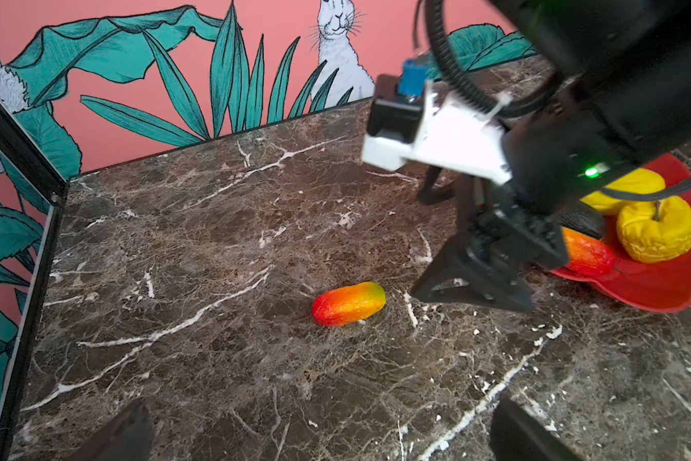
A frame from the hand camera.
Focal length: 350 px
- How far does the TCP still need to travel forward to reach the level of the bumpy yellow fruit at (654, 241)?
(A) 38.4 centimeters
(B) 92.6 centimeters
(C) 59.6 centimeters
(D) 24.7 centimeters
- (D)
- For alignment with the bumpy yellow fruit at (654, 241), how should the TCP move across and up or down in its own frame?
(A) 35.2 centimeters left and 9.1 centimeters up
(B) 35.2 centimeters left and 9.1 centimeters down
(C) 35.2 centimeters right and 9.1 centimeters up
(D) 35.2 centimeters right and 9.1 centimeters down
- (D)
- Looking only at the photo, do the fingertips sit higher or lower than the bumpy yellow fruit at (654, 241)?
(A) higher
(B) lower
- (B)
